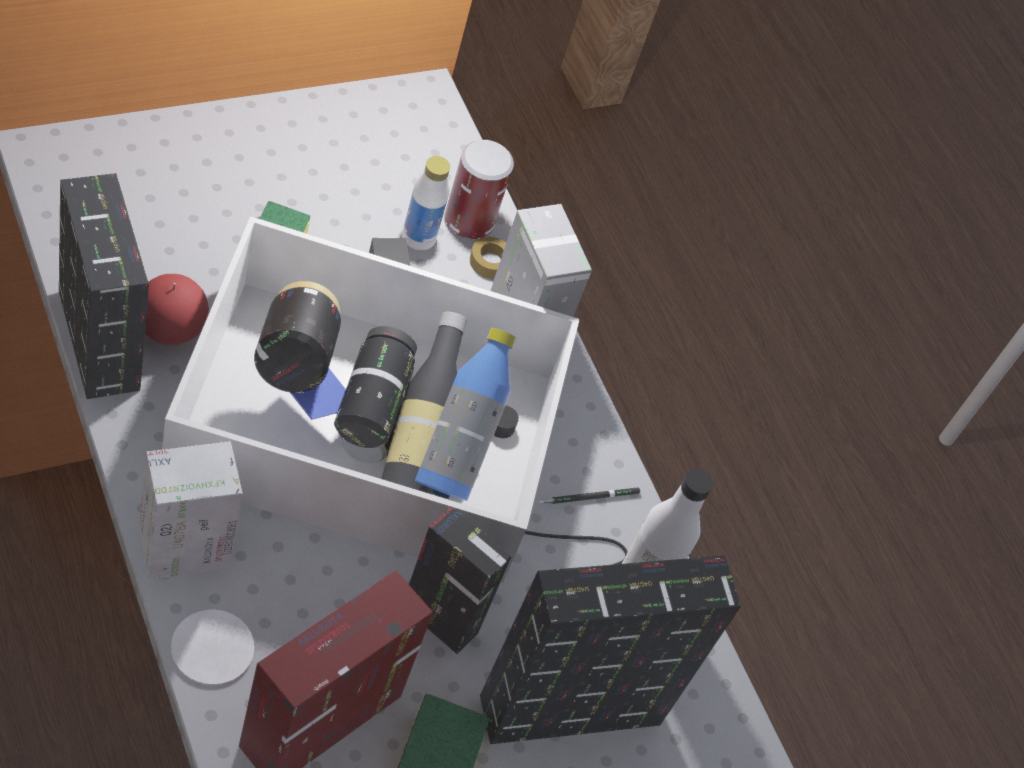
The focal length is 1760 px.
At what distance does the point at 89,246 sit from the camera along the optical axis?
73.59 inches

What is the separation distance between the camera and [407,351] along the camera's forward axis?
1981mm

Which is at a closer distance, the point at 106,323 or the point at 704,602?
the point at 704,602

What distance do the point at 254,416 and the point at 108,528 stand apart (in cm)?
89.3

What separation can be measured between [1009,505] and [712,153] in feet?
3.058

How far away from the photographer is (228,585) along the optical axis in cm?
190.2

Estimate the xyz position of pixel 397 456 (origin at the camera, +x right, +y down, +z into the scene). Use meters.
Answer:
(-0.127, 0.081, 1.962)

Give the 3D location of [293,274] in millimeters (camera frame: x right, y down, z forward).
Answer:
(-260, -130, 2100)

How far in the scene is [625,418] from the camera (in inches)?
125.00

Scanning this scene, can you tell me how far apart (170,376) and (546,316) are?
44.1cm

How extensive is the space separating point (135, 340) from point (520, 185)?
160.6 centimetres

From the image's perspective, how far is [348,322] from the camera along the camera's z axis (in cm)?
213.5

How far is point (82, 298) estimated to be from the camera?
190.0 centimetres

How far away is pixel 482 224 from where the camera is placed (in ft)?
7.320

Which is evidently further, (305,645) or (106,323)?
(106,323)

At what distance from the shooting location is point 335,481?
6.195ft

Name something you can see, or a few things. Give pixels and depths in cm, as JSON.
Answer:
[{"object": "cap", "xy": [507, 423], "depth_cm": 207.3}, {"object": "can", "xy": [478, 189], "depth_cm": 217.5}]
